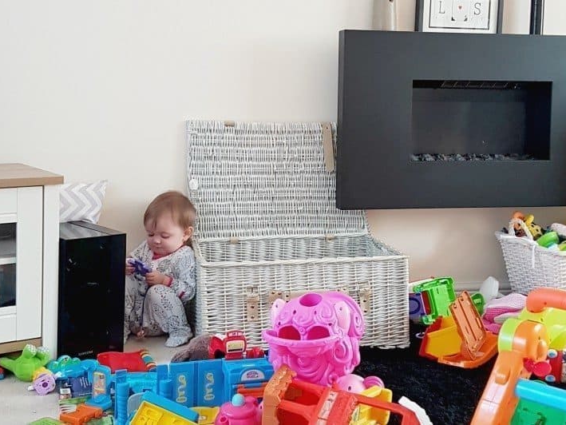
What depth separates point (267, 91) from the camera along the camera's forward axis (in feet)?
9.08

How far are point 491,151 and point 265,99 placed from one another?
857 mm

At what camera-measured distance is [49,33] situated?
2.52 meters

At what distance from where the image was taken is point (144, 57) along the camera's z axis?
2630mm

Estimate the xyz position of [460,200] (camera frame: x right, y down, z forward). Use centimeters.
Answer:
(62, -4, 280)

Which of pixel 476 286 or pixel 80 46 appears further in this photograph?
pixel 476 286

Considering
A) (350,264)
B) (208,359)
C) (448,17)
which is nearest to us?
(208,359)

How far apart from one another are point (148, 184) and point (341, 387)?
118cm

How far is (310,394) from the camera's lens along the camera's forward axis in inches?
68.8

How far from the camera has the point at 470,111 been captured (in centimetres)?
289

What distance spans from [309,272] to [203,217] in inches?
20.1

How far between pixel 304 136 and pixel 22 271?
1101 mm

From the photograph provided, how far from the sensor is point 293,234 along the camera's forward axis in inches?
110

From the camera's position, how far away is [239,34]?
2711mm

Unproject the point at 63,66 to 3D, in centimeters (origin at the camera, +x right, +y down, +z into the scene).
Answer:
(-70, -46, 255)

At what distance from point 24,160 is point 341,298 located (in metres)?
1.22

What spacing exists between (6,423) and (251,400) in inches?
22.9

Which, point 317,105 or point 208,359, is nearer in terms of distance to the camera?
point 208,359

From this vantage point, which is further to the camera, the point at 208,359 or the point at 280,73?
the point at 280,73

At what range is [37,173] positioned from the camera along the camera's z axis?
2.19 metres

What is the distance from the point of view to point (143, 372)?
6.24 ft

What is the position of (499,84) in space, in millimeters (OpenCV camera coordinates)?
(778, -461, 2861)

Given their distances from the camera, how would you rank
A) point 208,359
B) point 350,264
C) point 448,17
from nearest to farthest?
1. point 208,359
2. point 350,264
3. point 448,17
